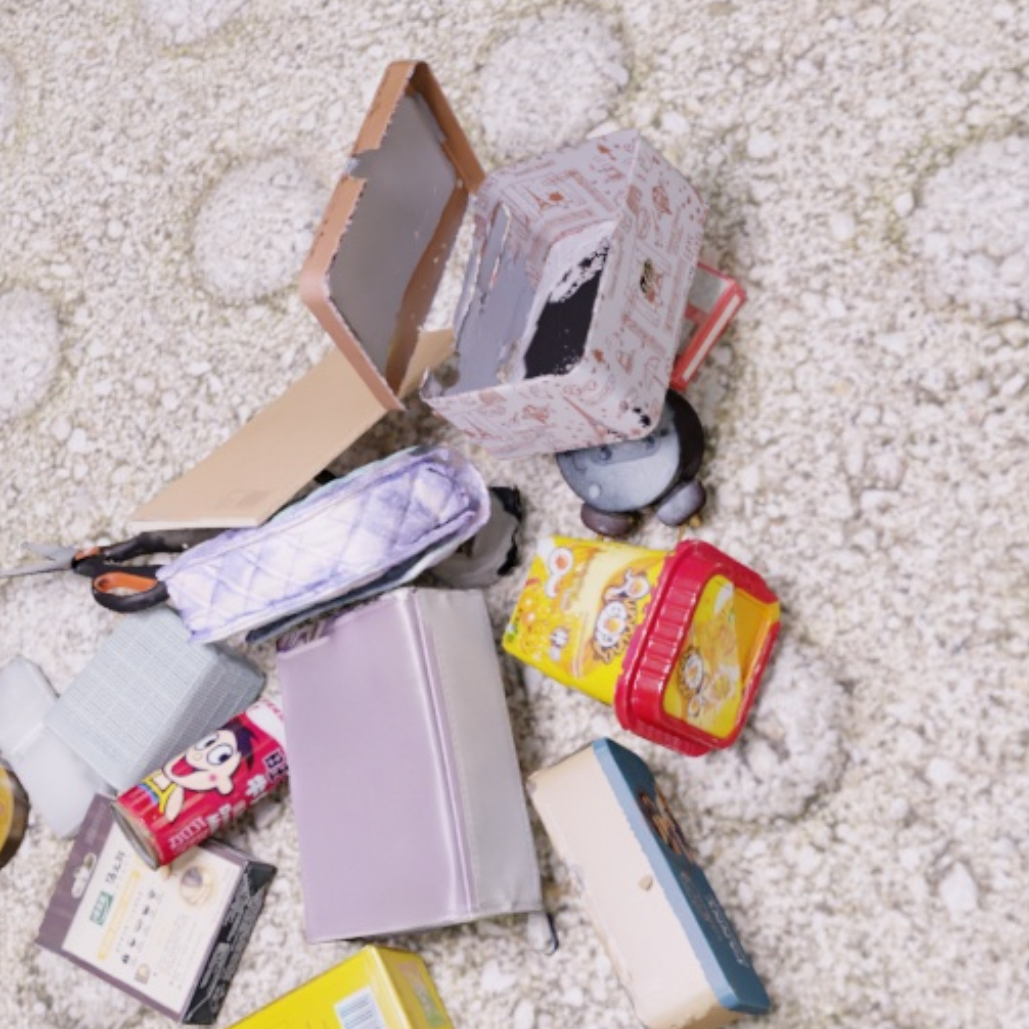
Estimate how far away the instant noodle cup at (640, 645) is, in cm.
110.1
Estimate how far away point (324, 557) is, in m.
1.128
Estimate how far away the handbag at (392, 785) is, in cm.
114.3
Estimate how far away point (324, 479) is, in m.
1.269
